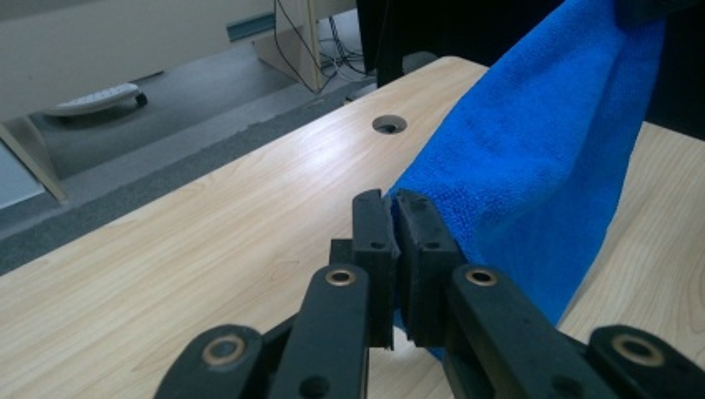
Question: Work out whether pixel (x=117, y=115) or pixel (x=173, y=311) is the more distant one.
Answer: Pixel (x=117, y=115)

Question: What's the range from the camera to pixel (x=303, y=258)?
Answer: Roughly 35.3 centimetres

Question: Is pixel (x=293, y=236) nearer to the camera than pixel (x=102, y=197), or the other way round?
Answer: Pixel (x=293, y=236)

Question: I'd like the distance from the camera to pixel (x=178, y=32).
Answer: Roughly 128.2 centimetres

Question: What is the Euclidean distance between pixel (x=102, y=197) and pixel (x=178, y=32)?
Answer: Roughly 65.5 centimetres

Question: Tell me how far into the scene pixel (x=629, y=226) sits, measured from the camera.
Answer: Roughly 36.6 centimetres

Question: Distance, pixel (x=303, y=258) to pixel (x=629, y=226)?
Answer: Roughly 33.3 centimetres

